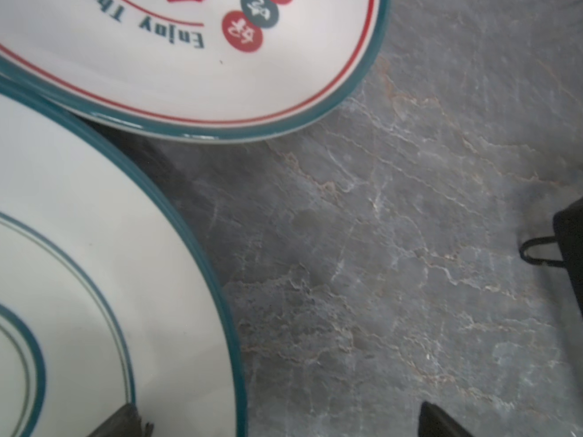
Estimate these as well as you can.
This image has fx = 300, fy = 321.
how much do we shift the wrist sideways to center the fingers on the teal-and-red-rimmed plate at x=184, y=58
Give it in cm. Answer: Left: 3.9 centimetres
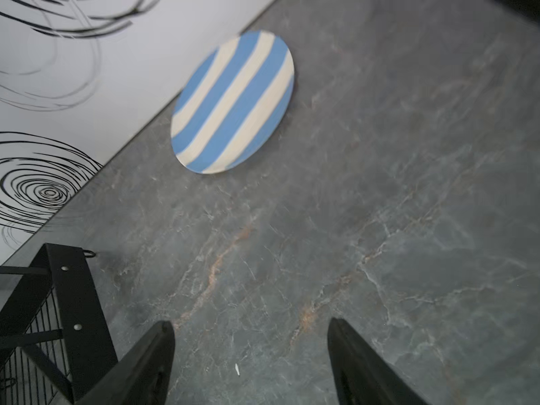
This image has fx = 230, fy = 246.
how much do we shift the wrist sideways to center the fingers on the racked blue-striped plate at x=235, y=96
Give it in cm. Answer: Left: 2.3 centimetres
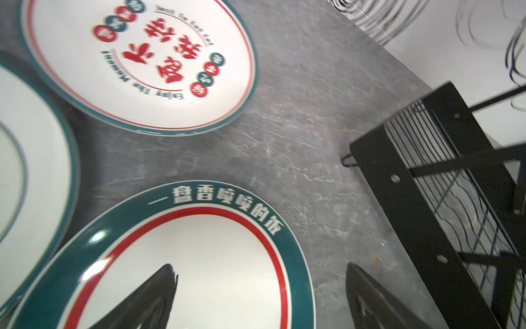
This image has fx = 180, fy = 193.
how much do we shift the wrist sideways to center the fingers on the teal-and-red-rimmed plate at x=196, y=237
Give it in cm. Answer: Left: 5.7 centimetres
